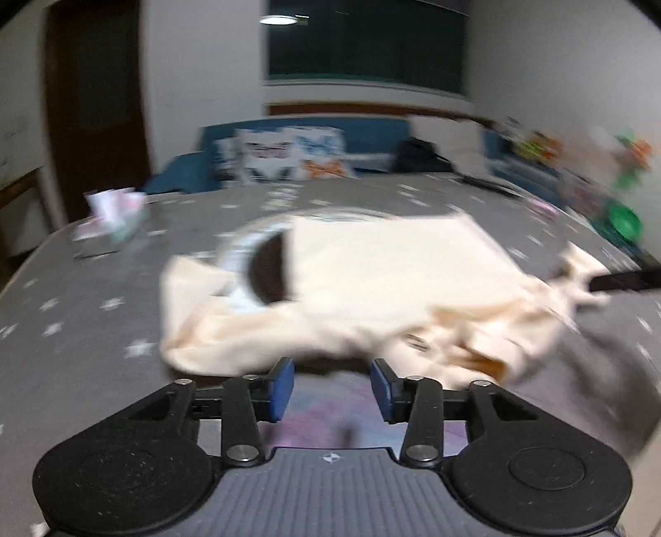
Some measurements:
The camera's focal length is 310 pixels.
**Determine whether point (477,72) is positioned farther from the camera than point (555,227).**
yes

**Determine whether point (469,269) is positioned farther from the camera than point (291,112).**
no

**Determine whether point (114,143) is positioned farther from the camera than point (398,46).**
no

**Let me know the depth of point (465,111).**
about 2.49 m

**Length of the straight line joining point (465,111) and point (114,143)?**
about 3.11 m

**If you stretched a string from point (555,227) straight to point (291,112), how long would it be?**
about 1.95 m

